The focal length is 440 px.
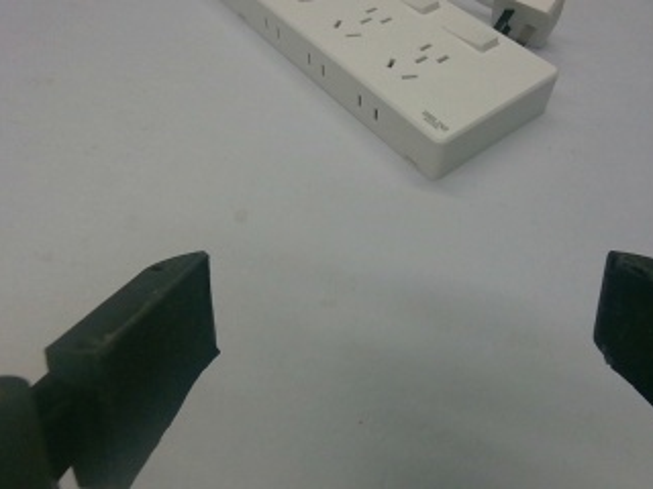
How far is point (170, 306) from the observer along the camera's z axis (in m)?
0.079

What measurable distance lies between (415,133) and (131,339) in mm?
161

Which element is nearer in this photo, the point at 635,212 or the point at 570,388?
the point at 570,388

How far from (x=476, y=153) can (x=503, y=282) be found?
0.071m

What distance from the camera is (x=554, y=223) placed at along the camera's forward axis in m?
0.192

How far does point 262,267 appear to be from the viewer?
18.5 centimetres

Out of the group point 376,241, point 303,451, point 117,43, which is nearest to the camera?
point 303,451

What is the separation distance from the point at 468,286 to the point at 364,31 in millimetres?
148

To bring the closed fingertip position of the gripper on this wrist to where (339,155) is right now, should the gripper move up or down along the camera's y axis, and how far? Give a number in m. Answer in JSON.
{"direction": "up", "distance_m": 0.052}

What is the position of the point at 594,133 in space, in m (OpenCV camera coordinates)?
(0.142, -0.059, 0.223)

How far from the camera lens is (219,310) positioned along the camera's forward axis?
0.575 feet

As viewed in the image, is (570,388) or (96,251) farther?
(96,251)

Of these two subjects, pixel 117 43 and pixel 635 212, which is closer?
pixel 635 212

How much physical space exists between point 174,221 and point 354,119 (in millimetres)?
104

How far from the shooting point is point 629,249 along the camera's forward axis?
0.599ft

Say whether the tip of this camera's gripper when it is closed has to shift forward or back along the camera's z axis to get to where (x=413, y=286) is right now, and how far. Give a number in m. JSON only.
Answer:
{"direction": "forward", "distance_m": 0.066}

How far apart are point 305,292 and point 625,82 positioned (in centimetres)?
22.6

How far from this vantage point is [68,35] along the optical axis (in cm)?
28.4

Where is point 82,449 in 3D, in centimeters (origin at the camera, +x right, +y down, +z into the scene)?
(-3.4, 2.9, 6.5)

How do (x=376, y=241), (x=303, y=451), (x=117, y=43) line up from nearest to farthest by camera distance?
(x=303, y=451) → (x=376, y=241) → (x=117, y=43)

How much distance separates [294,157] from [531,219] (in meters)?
0.115

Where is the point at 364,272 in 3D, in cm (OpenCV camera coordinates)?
(1.6, 1.1, 18.2)

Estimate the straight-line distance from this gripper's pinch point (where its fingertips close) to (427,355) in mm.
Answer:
63

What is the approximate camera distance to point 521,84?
0.678 feet

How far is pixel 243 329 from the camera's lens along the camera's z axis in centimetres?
17.1

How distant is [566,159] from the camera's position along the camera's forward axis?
21.3 centimetres

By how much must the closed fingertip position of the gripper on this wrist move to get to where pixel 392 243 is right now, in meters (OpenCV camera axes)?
(0.011, -0.009, 0.078)
